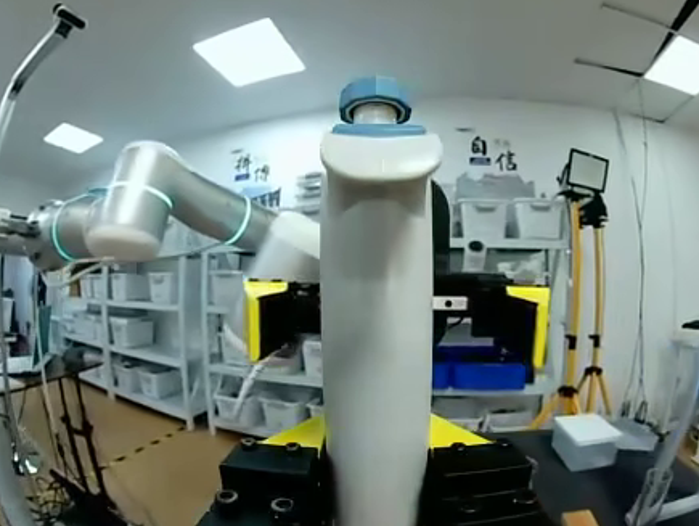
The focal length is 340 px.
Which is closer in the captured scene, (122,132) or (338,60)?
(338,60)

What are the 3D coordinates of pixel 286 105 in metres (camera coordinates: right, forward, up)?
(-0.559, 2.690, 1.366)

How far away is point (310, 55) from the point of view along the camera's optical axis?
2016 millimetres

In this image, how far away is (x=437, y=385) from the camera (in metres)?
1.726

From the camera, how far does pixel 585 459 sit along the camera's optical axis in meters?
0.413

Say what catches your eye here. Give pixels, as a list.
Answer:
- pipette [380,351]

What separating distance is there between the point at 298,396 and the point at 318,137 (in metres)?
2.035

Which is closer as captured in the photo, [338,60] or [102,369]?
[338,60]

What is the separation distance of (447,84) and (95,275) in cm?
368.2

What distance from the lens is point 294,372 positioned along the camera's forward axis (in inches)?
82.15

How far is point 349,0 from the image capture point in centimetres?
148.2

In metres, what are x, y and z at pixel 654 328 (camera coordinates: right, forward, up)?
(2.368, 1.806, -0.462)

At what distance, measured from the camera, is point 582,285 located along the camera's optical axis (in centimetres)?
199.4

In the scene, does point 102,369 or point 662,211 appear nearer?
point 662,211

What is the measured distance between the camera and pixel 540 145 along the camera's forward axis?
220.7 cm

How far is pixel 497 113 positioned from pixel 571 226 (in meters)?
1.248

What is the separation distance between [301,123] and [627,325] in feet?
10.269

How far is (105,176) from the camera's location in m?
3.585
